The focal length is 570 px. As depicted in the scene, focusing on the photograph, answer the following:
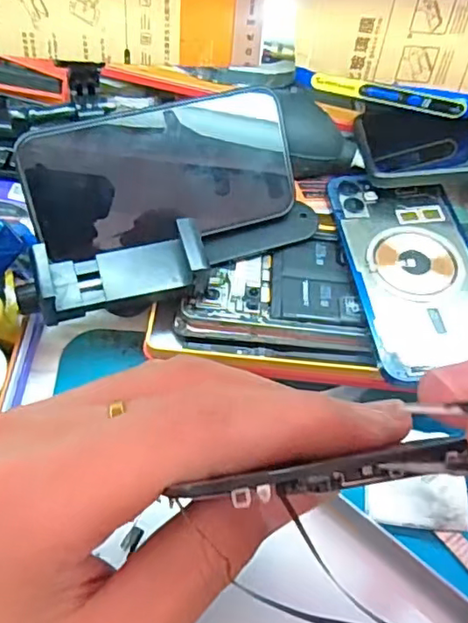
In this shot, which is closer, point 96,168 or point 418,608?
point 418,608

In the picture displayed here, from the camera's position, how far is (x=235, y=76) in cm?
36.1

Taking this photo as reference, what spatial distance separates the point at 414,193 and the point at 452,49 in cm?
14.6

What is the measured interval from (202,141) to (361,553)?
224 mm

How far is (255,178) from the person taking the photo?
0.328m

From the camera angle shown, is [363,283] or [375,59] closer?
[375,59]

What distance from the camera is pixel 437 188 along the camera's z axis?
357 millimetres

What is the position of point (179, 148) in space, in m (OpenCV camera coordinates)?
(-0.030, -0.088, 0.312)

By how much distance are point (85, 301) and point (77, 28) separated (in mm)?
126

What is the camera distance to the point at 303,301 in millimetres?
314

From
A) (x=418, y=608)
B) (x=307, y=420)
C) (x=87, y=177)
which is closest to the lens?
(x=307, y=420)

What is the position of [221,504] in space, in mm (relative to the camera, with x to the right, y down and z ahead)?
(-3, 46, 137)

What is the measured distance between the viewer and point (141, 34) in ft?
0.697

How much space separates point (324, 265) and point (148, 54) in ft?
0.521

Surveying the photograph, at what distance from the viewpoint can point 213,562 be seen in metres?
0.134

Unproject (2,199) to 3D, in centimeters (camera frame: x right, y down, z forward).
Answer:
(-14.2, -6.8, 34.6)

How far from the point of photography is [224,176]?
323mm

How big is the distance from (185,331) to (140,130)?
108 mm

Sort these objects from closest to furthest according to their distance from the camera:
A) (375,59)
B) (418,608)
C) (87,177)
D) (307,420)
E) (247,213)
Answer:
(307,420) < (375,59) < (418,608) < (87,177) < (247,213)

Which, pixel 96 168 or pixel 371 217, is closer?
pixel 96 168

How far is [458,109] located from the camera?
350 millimetres

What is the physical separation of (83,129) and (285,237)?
5.00 inches

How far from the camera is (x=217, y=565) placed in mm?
135
